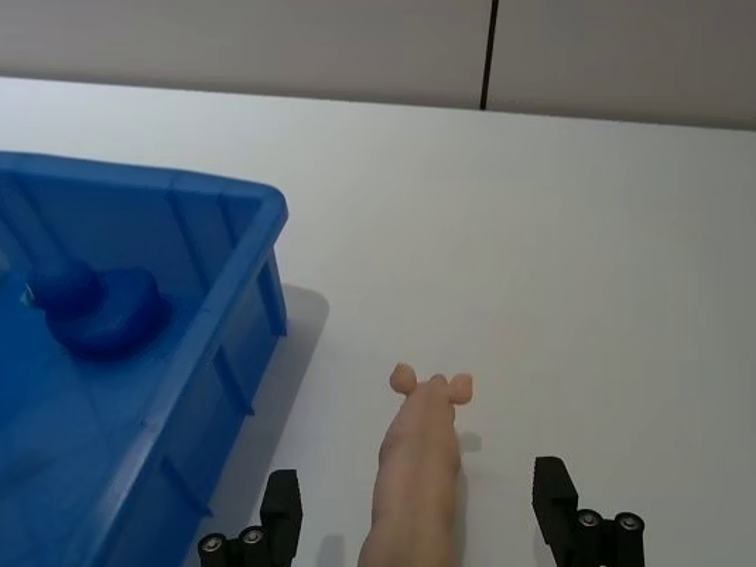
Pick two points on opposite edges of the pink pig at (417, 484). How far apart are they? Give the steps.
Real span ≈ 2.6 cm
Opposite edges: (376, 481), (456, 488)
Span in pixels = sqrt((456 - 376)^2 + (488 - 481)^2) = 80 px
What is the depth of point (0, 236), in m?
0.278
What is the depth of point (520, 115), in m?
0.406
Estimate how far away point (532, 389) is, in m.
0.259
